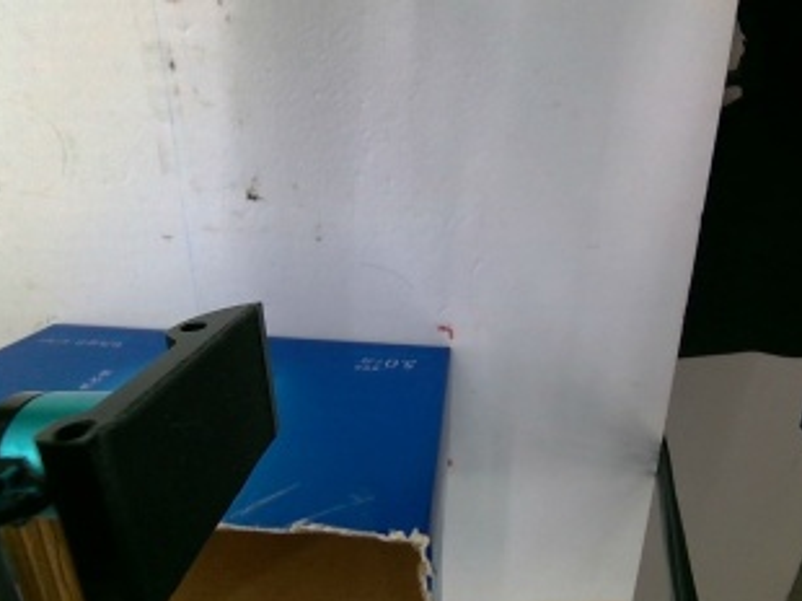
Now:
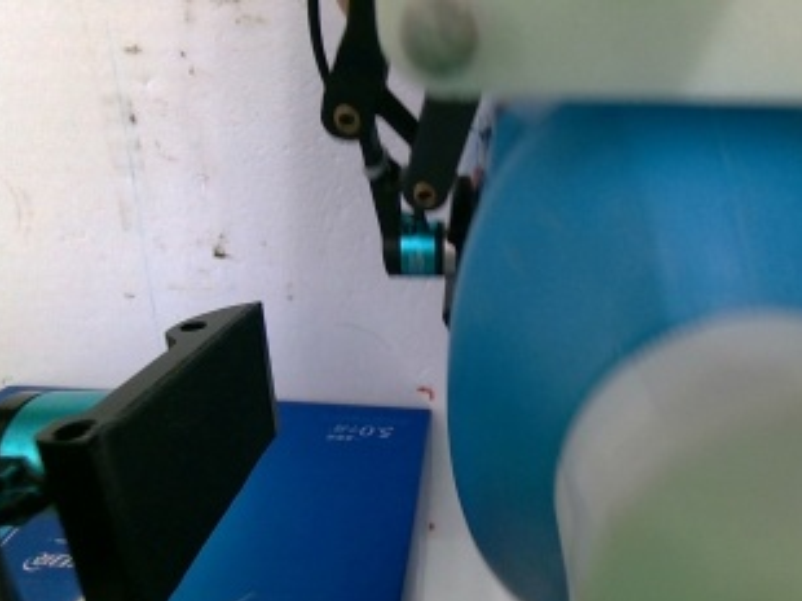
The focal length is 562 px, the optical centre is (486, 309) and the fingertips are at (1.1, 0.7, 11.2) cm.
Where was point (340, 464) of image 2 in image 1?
[368, 390]
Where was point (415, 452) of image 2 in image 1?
[437, 384]
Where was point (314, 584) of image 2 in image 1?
[353, 479]
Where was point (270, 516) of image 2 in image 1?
[307, 429]
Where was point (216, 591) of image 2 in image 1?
[265, 483]
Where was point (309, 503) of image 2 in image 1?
[342, 420]
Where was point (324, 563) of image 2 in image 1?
[360, 464]
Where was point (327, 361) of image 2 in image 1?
[353, 300]
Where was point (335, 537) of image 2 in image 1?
[368, 446]
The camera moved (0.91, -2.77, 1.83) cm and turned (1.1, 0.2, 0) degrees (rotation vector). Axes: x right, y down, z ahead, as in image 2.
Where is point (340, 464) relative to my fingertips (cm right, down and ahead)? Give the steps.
Match in image 1: (368, 390)
Lens distortion: small
Without the rotation = (368, 390) rotated by (-1.1, -0.2, 0) degrees = (366, 401)
Parallax in y = 401 − 464 = -63 px
Pixels from centre = 401 − 309 = 92 px
Depth = (focal length × move down − pixels from centre × move ahead) ÷ parallax = (562 × (-2.77) − 92 × 1.83) ÷ (-63) = (-1556.74 − 168.36) ÷ (-63) = -1725.1 ÷ (-63) = 27.4 cm
Right of the camera = (x − centre x) × depth ÷ focal length = (340 − 486) × 27.4 ÷ 562 = -7.1 cm
Down from the camera = (y − centre y) × depth ÷ focal length = (464 − 309) × 27.4 ÷ 562 = 7.6 cm
Offset = (right, down, depth) − fingertips = (-7.1, 7.6, 27.4) − (1.1, 0.7, 11.2) = (-8.2, 6.9, 16.2) cm
Would the fingertips close on that exact spot? no
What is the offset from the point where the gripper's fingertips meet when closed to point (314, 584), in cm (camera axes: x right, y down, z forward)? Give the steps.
Match in image 1: (353, 479)
Lens distortion: small
Without the rotation = (353, 479) rotated by (-1.1, -0.2, 0) degrees = (350, 491)
Parallax in y = 491 − 584 = -93 px
Pixels from centre = 491 − 309 = 182 px
Depth = (focal length × move down − pixels from centre × move ahead) ÷ parallax = (562 × (-2.77) − 182 × 1.83) ÷ (-93) = (-1556.74 − 333.06) ÷ (-93) = -1889.8 ÷ (-93) = 20.3 cm
Right of the camera = (x − centre x) × depth ÷ focal length = (314 − 486) × 20.3 ÷ 562 = -6.2 cm
Down from the camera = (y − centre y) × depth ÷ focal length = (584 − 309) × 20.3 ÷ 562 = 9.9 cm
Offset = (right, down, depth) − fingertips = (-6.2, 9.9, 20.3) − (1.1, 0.7, 11.2) = (-7.3, 9.2, 9.1) cm
Would the fingertips close on that exact spot? no
